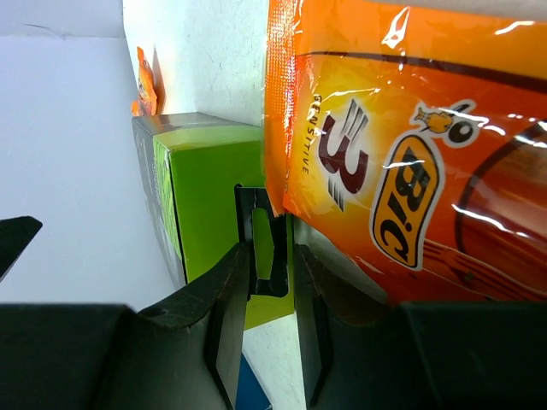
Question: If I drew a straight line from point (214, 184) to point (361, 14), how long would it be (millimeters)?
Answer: 86

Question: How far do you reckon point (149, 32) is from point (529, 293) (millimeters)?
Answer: 511

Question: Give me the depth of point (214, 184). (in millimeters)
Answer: 142

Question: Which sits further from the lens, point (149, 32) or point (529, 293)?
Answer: point (149, 32)

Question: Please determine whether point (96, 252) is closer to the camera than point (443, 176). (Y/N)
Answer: N

